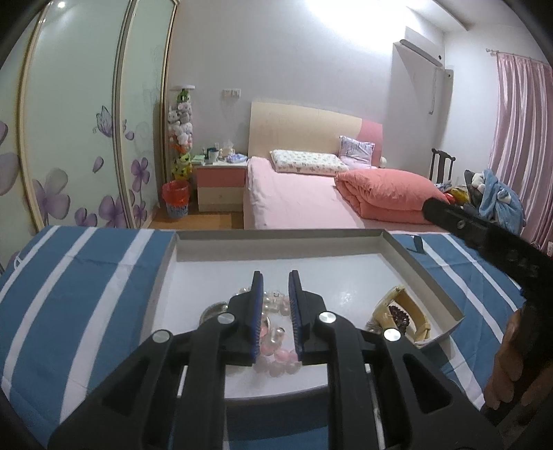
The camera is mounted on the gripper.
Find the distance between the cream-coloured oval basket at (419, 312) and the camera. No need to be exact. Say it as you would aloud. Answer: one hundred eighty millimetres
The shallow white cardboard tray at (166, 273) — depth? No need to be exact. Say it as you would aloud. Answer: two hundred nine millimetres
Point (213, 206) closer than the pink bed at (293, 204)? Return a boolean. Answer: false
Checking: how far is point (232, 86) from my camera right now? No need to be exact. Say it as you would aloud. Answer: one thousand six hundred seventy-two millimetres
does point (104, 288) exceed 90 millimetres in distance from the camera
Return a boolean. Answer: true
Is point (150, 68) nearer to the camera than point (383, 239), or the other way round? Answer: point (383, 239)
